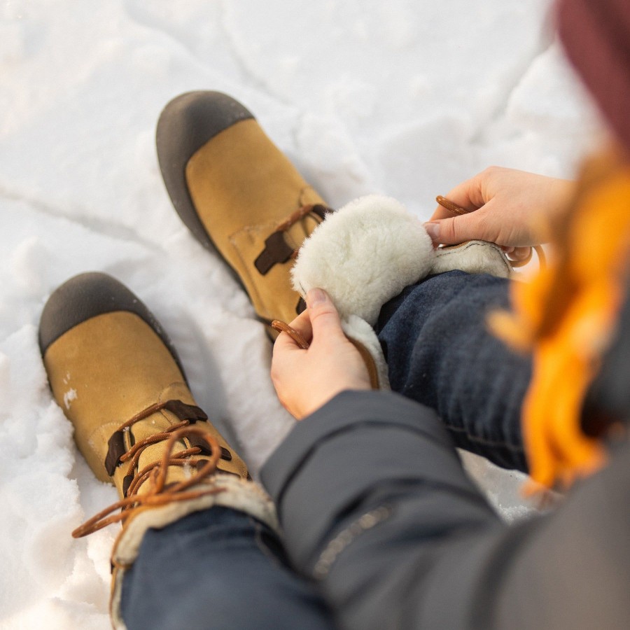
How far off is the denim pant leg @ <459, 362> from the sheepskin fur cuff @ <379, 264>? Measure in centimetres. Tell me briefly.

Estimated: 10.0cm.

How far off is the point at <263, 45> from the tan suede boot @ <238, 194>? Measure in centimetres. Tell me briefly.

Estimated: 17.6cm.

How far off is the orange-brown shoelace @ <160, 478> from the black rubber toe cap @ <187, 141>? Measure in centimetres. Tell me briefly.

Estimated: 33.6cm.

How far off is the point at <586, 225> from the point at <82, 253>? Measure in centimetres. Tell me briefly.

Estimated: 51.2cm.

